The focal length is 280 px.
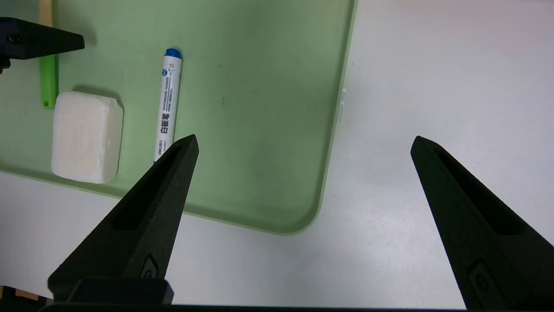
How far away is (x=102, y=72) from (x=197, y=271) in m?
0.229

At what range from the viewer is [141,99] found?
0.936ft

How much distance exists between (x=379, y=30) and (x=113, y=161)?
286 mm

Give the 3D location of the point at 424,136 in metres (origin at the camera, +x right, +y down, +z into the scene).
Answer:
(0.128, -0.021, 0.248)

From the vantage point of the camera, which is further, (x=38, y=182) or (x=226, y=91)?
(x=38, y=182)

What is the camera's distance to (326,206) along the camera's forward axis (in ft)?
0.868

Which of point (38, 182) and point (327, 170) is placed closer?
point (327, 170)

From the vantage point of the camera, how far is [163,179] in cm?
9.9

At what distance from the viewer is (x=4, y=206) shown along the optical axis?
1.058 ft

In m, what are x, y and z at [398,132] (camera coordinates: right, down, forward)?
(0.106, -0.024, 0.251)

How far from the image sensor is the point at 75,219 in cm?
30.8

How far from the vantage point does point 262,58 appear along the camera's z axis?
0.265 m

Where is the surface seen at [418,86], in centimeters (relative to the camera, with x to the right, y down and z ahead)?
(12.3, -6.5, 24.7)

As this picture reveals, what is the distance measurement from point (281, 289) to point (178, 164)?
217mm

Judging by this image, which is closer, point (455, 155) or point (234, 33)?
point (455, 155)

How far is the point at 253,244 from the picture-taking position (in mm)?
279

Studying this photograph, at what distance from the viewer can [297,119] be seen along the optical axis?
0.262 meters

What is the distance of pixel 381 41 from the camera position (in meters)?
0.251

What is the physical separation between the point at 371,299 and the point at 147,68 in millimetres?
313

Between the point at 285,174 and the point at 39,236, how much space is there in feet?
0.960

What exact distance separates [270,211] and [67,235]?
0.234 metres
